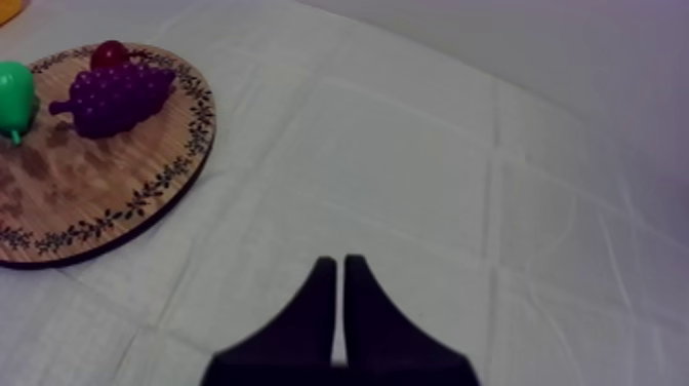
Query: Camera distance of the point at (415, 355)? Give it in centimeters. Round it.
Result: 6 centimeters
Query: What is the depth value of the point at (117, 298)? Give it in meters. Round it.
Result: 0.24 meters
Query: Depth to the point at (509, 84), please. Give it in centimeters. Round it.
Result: 59 centimeters
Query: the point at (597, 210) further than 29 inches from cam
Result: no
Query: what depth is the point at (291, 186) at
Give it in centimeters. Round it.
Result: 35 centimeters
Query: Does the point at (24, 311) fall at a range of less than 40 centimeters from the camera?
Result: yes
